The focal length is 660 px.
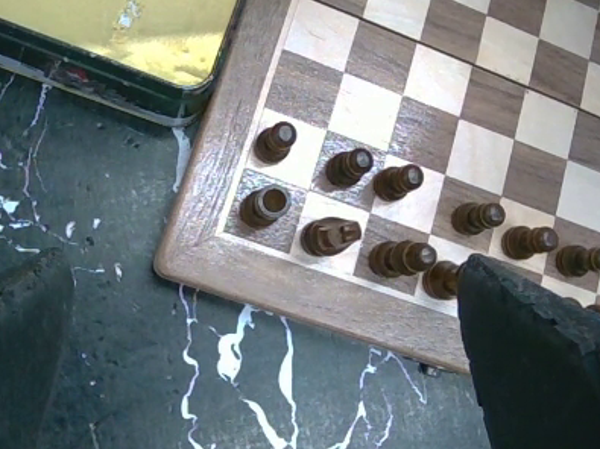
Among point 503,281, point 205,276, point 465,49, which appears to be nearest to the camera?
point 503,281

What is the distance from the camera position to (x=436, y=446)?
12.77 inches

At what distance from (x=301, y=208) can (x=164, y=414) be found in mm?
110

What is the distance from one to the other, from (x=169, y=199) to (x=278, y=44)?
88mm

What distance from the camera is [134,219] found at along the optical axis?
299 millimetres

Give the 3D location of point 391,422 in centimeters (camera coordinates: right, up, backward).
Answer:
(4.3, -9.4, -32.0)

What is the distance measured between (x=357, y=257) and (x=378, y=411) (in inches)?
3.07

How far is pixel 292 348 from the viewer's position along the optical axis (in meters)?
0.311

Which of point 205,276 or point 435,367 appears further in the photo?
point 435,367

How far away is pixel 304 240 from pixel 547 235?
108 mm

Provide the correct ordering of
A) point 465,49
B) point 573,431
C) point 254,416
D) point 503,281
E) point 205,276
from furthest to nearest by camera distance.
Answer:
1. point 465,49
2. point 254,416
3. point 205,276
4. point 503,281
5. point 573,431

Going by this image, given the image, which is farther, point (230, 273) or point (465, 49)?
point (465, 49)

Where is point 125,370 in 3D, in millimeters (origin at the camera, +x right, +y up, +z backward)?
(-77, -64, -290)

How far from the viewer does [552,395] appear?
102mm

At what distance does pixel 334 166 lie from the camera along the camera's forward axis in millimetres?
292

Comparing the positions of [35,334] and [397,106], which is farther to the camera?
[397,106]

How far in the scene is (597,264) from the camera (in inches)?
11.88

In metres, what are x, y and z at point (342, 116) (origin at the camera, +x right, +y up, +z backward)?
(0.019, 0.050, -0.303)

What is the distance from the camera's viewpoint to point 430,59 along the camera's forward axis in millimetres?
318

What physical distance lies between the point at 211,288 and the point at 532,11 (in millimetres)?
216

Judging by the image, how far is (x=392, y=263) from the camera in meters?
0.278

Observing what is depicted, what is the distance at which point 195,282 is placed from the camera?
11.01 inches

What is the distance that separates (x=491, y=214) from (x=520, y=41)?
101mm
